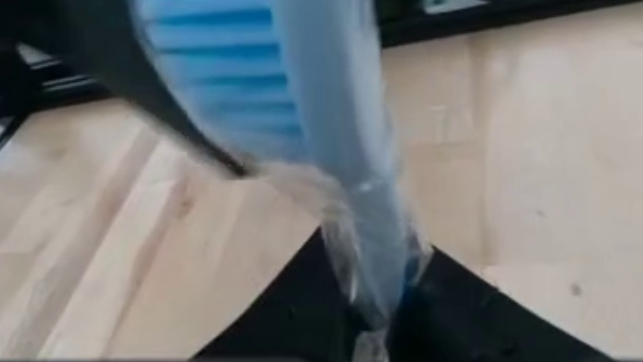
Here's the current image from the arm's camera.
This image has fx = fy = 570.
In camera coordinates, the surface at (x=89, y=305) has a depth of 0.324 m.
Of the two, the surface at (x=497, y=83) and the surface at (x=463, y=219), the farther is the surface at (x=497, y=83).
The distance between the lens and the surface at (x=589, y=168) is 0.287 m.
